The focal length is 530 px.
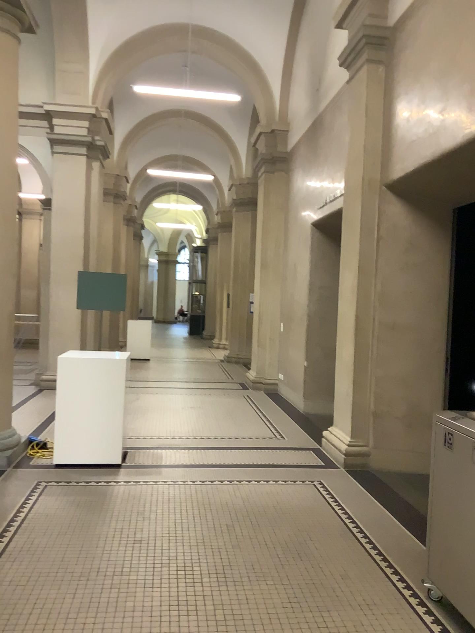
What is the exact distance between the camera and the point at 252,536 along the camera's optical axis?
348 centimetres

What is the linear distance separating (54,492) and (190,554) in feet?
4.75

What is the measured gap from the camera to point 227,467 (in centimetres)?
488

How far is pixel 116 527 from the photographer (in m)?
3.53

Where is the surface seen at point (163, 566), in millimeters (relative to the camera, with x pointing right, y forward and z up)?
(-422, 3043, -1481)

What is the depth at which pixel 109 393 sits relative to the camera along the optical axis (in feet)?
15.9

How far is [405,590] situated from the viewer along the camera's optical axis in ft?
9.44

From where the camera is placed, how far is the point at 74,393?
190 inches

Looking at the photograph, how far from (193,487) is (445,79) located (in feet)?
12.3

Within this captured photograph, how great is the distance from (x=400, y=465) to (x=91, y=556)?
304 cm

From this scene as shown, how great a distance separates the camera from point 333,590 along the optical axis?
2.88 metres

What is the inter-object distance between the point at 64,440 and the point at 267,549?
2.34 m

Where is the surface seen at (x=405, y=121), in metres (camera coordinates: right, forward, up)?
(1.49, 4.64, 1.66)

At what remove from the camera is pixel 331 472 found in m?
4.86

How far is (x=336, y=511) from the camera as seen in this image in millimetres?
3941

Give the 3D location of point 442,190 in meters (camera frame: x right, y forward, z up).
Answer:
(1.77, 4.54, 1.03)
